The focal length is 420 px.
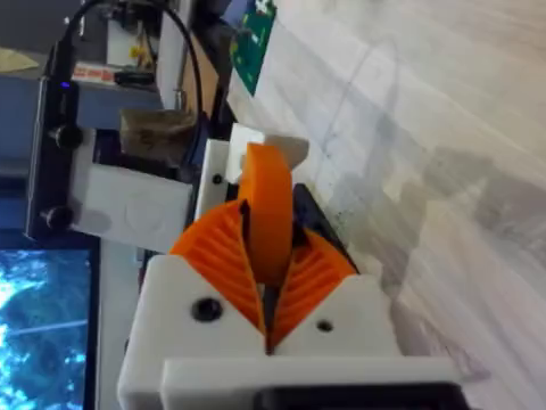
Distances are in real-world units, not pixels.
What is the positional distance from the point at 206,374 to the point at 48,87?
263mm

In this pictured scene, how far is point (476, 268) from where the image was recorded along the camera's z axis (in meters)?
0.304

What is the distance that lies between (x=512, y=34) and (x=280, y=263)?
0.780 ft

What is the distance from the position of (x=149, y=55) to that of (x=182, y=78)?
6.887 feet

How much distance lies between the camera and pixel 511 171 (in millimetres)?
282

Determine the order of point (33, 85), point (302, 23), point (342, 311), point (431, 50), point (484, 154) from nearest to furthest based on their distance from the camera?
point (342, 311), point (484, 154), point (431, 50), point (302, 23), point (33, 85)

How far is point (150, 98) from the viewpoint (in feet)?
9.714

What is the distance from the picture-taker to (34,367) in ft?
9.344

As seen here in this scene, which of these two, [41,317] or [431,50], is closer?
[431,50]

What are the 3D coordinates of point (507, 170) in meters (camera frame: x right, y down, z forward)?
(0.157, -0.023, 0.284)

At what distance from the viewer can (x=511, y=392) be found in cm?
27.5

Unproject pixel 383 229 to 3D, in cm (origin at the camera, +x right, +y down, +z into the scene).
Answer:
(10.6, 2.3, 40.1)

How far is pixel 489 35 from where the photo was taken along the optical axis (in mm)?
301

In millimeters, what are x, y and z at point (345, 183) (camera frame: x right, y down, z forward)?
(80, -24, 468)

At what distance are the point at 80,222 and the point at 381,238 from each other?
26.9 centimetres

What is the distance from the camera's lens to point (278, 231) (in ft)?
0.600

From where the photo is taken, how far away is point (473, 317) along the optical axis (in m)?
0.305

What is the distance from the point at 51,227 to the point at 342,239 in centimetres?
29.2

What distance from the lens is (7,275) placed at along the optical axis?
2.926 m

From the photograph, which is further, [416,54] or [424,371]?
[416,54]

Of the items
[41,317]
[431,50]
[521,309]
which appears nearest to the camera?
[521,309]

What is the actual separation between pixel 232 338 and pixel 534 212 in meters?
0.226

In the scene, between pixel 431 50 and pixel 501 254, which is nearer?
pixel 501 254
